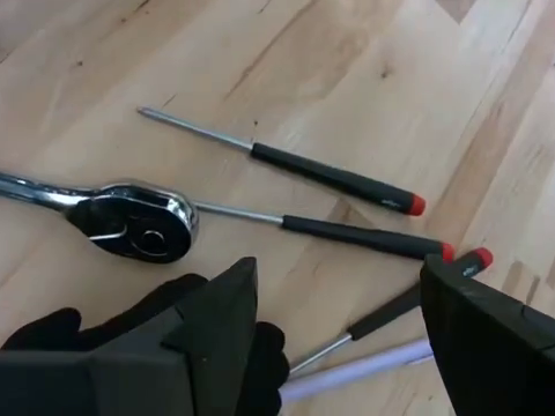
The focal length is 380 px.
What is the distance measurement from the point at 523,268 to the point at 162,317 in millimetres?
273

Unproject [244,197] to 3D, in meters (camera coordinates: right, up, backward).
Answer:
(-0.018, 0.006, -0.209)

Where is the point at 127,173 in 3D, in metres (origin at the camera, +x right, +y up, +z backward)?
(-0.075, 0.017, -0.194)

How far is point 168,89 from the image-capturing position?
208 mm

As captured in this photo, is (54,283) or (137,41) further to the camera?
(137,41)

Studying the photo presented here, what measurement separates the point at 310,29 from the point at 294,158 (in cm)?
9.1

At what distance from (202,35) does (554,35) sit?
0.31 m

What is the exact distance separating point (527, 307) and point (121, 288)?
16.9cm

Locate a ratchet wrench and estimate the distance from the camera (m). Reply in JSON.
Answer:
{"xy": [125, 217], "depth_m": 0.167}

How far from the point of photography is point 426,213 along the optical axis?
0.790 feet

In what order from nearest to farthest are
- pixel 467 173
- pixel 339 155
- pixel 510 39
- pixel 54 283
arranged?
pixel 54 283
pixel 339 155
pixel 467 173
pixel 510 39

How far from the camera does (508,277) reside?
0.25m

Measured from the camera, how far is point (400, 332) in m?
0.22

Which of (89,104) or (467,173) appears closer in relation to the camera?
(89,104)

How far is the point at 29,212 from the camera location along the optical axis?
179 millimetres

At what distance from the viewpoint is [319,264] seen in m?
0.21

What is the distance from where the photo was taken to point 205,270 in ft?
0.64

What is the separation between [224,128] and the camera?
0.21 m
